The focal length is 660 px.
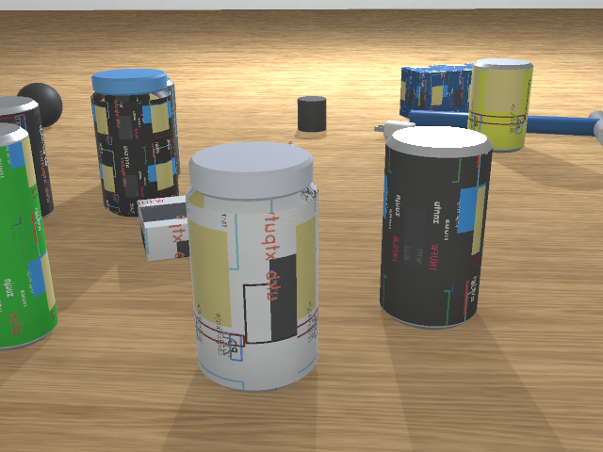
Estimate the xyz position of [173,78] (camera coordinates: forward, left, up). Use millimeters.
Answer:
(1449, 279, 323)

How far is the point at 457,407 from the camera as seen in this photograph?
356 mm

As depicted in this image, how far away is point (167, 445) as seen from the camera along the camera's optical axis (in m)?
0.329

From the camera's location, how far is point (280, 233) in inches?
13.08

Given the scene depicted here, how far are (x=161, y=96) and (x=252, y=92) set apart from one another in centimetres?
68.2

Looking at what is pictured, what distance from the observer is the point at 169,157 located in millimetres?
630

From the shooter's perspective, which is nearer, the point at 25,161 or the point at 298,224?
the point at 298,224

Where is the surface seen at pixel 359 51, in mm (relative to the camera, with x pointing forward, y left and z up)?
(1906, -167, 503)

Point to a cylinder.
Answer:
(312, 114)

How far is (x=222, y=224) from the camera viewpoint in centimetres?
32.9

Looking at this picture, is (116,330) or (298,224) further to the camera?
(116,330)

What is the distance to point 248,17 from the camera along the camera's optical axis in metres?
3.312

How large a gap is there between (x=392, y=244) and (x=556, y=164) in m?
0.454

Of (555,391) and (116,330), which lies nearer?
(555,391)

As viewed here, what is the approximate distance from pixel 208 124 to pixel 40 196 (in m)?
0.429

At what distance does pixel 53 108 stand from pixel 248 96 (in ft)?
1.246

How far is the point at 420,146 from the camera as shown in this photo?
1.288ft

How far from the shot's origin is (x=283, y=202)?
0.331 meters
